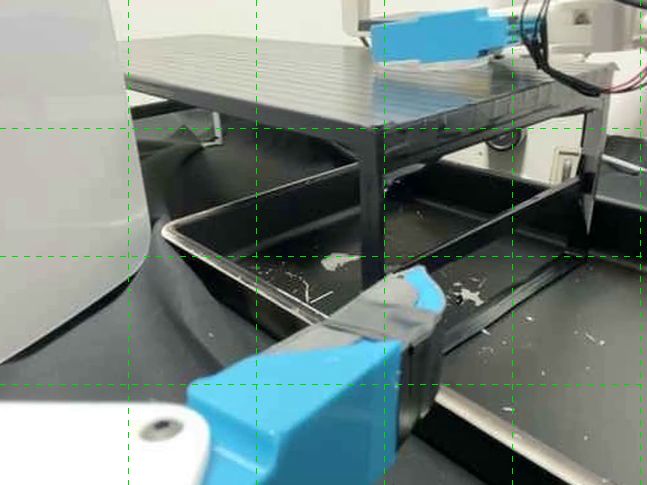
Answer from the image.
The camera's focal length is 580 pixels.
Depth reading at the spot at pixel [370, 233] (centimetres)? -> 28.8 cm
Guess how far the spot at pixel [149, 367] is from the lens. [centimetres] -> 35.4 cm
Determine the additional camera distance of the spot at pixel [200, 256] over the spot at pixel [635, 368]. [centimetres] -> 6.8 cm
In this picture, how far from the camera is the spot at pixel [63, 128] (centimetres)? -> 37.3 cm
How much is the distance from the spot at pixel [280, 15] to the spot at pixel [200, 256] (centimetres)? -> 85.8 cm
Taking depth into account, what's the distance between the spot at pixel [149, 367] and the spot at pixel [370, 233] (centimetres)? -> 16.2 cm
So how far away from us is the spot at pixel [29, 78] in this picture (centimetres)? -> 34.7 cm
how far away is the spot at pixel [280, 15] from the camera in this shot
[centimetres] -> 113.6 cm
